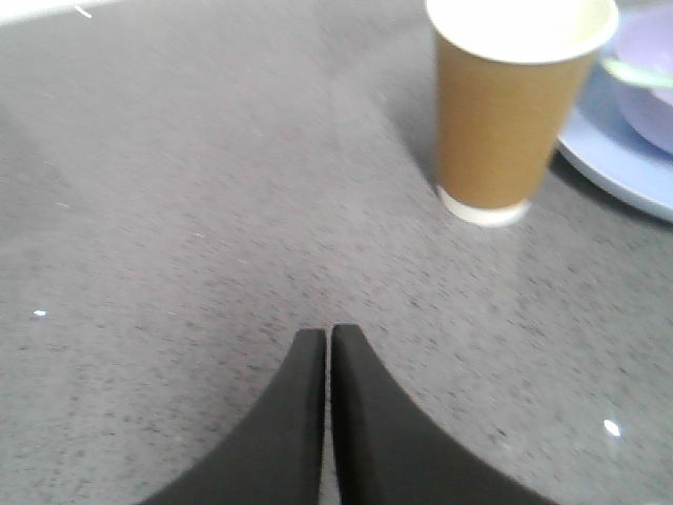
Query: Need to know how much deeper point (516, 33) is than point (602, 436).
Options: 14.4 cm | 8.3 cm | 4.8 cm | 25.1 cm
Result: 4.8 cm
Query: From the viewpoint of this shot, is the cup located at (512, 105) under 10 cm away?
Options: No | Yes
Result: No
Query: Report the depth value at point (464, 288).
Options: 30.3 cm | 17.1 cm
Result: 30.3 cm
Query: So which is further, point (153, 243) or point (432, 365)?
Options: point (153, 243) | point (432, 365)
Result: point (153, 243)
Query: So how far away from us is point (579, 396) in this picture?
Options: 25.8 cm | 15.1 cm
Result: 25.8 cm
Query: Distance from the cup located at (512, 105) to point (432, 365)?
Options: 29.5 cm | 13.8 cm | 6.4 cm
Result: 13.8 cm
